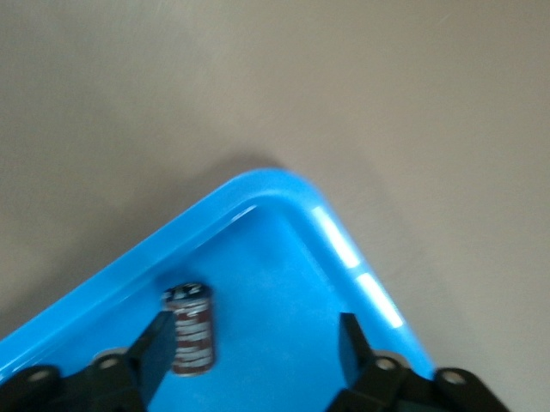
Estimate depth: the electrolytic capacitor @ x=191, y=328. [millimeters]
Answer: 175
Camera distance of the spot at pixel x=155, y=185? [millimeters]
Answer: 195
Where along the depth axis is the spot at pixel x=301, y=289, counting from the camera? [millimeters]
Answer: 213
